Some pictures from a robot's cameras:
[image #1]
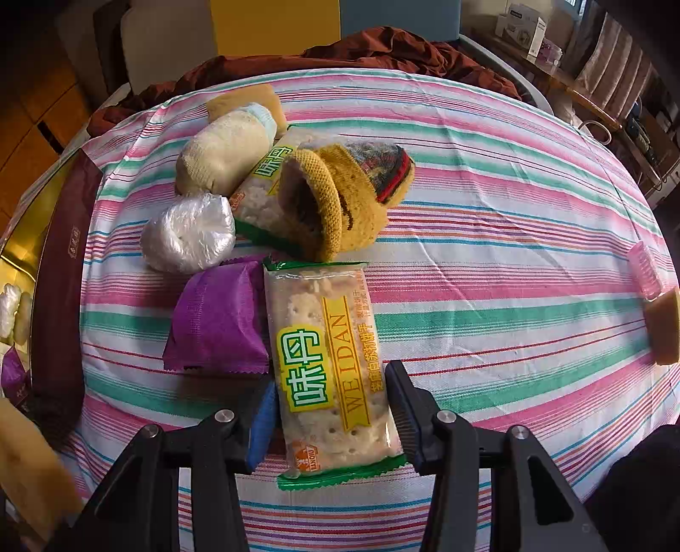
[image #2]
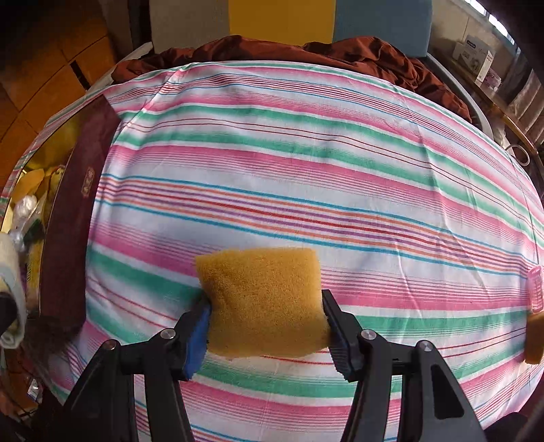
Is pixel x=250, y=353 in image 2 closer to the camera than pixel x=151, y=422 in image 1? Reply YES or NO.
YES
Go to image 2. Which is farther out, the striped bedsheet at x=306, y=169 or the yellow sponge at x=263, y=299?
the striped bedsheet
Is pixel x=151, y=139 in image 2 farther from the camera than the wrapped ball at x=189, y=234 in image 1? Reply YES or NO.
YES
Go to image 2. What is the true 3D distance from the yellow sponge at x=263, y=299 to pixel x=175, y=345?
0.044 m
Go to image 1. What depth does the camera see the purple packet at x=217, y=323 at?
0.103 m
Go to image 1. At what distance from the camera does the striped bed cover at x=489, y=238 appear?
0.155 m
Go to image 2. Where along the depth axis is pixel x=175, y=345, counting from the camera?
0.069 m
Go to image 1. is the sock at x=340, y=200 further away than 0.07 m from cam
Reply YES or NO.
YES
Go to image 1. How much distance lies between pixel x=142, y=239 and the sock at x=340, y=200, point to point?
0.120 m
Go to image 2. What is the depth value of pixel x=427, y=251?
0.135 m
